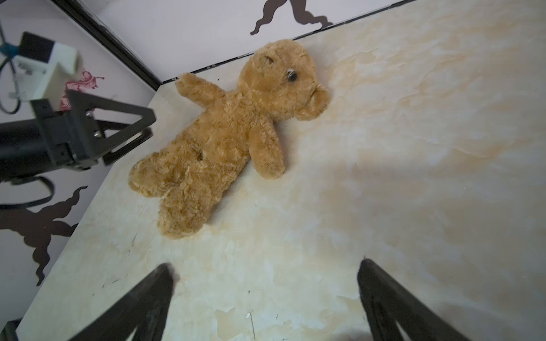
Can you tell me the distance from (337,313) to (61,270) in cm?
62.4

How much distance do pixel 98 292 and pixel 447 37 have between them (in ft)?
2.245

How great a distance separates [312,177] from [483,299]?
17.1 centimetres

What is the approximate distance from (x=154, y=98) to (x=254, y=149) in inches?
22.72

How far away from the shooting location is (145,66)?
0.688m

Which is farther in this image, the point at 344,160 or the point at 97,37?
the point at 97,37

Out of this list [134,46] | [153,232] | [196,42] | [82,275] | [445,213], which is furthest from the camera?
[134,46]

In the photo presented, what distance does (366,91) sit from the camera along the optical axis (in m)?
0.277

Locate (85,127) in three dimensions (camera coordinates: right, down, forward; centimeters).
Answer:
(-19.1, -3.4, 20.3)

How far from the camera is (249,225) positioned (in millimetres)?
269

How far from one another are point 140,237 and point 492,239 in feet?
1.585

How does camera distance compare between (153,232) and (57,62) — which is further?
(153,232)

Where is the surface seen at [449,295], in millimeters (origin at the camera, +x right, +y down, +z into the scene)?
(149, 102, 155)

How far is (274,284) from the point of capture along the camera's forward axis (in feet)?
0.722

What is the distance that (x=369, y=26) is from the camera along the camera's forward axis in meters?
0.334

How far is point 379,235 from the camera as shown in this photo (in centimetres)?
19.4

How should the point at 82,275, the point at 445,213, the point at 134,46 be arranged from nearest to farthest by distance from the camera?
the point at 445,213 < the point at 82,275 < the point at 134,46

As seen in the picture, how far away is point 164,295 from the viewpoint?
0.089 metres

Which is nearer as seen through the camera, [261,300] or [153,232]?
[261,300]

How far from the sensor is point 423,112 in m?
0.227

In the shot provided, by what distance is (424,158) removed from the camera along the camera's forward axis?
205 mm

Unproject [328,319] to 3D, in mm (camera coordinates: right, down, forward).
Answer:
(61, 142, 184)

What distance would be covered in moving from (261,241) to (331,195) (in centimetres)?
10.6
